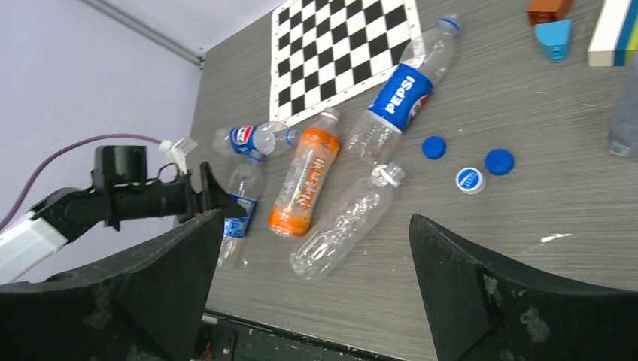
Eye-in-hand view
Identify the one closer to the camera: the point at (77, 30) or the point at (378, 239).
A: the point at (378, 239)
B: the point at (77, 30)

A

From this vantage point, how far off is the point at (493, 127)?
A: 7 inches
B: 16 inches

B

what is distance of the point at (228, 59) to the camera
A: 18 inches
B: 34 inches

B

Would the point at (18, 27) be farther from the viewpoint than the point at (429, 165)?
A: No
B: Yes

B

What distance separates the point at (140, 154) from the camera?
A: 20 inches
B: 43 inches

A

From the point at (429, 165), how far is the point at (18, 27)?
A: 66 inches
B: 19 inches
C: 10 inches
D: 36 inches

D

